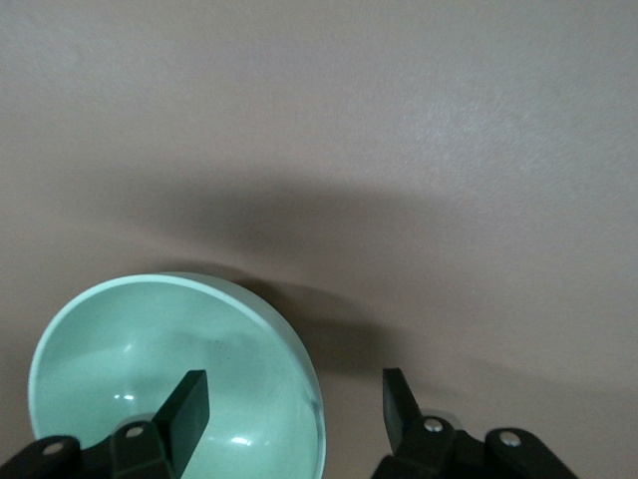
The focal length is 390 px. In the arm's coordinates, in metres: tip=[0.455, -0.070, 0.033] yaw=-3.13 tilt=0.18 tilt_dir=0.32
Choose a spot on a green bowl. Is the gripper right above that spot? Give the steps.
Green bowl: pixel (151, 340)
Going straight down, the gripper lands at: (312, 342)
Gap right in the image ~ -0.086 m
Gap up in the image ~ 0.000 m
Image right, in the arm's axes = (cos(yaw), sin(yaw)) = (cos(-3.13), sin(-3.13)) = (-1.000, -0.012)
Image up, in the arm's axes = (-sin(yaw), cos(yaw)) = (0.012, -1.000)
Move = gap right * image right + gap up * image up = -0.086 * (-1.000, -0.012) + 0.000 * (0.012, -1.000) = (0.086, 0.001) m
Target = tip + move = (0.455, -0.070) + (0.086, 0.001) = (0.541, -0.069) m
Distance to move = sqrt(0.086**2 + 0.001**2) = 0.086 m
Lined up (within 0.02 m)? 0.086 >= 0.02, so no
